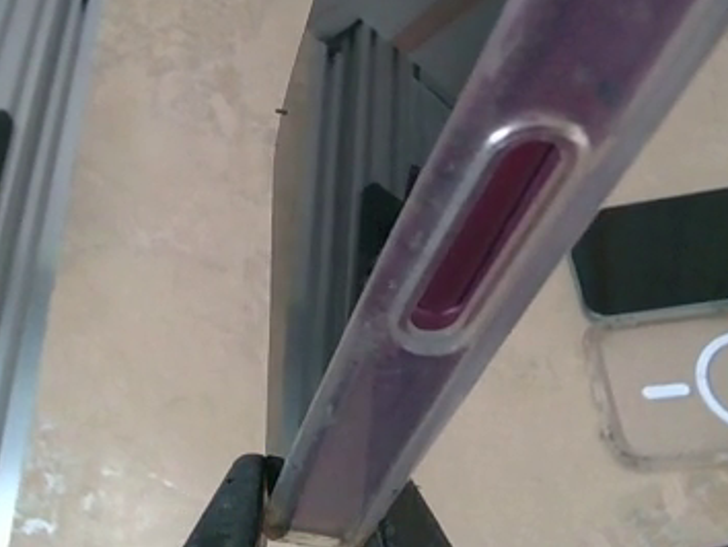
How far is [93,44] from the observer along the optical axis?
0.64 meters

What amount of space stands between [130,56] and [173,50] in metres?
0.04

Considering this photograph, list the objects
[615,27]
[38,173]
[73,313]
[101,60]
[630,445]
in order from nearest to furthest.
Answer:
[615,27] → [630,445] → [73,313] → [38,173] → [101,60]

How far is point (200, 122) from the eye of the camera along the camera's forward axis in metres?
0.56

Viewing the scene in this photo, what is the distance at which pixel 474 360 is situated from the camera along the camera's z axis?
0.07m

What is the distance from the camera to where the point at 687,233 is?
43.7 centimetres

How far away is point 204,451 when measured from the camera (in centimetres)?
41.4

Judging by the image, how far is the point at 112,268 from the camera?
494 millimetres

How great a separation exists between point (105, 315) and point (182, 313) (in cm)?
4.8

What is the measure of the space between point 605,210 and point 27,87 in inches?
17.38

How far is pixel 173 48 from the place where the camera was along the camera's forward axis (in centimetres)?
61.3

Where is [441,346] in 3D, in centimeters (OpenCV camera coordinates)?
(0.6, 0.6, 7.0)

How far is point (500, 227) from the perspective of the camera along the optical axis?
6.2 centimetres

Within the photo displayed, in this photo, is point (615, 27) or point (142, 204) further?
point (142, 204)

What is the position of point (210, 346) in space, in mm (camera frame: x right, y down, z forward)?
(-86, 40, 450)

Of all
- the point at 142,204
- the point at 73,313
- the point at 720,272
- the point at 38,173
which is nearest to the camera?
the point at 720,272

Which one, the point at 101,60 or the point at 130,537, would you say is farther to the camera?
the point at 101,60

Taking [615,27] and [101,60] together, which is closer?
[615,27]

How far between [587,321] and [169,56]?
0.37m

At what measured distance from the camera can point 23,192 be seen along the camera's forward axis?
0.55 metres

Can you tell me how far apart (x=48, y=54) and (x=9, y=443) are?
34.5 cm

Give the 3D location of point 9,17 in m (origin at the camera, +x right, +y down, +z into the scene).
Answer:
(-0.311, -0.224, 0.678)

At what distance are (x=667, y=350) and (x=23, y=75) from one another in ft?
1.69
